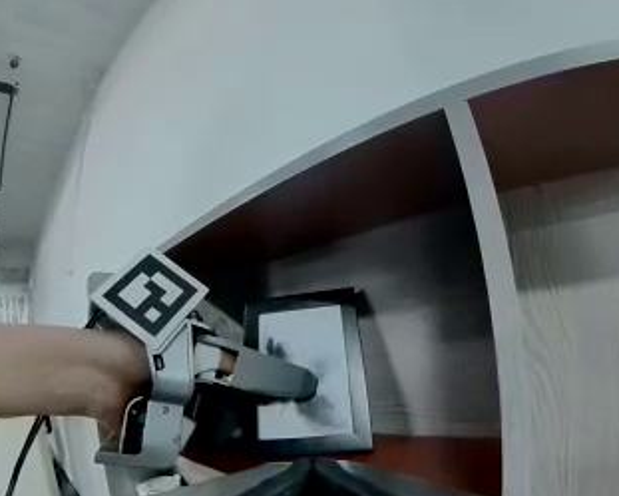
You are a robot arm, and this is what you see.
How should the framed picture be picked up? Gently, by the edges of its frame.
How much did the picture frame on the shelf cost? I can't tell the frame's price from a photo.
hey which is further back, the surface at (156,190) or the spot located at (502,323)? the surface at (156,190)
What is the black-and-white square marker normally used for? Helping cameras track position and orientation.
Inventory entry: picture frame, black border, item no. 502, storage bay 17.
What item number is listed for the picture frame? Item no. 502.
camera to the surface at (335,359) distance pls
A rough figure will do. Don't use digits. ten inches
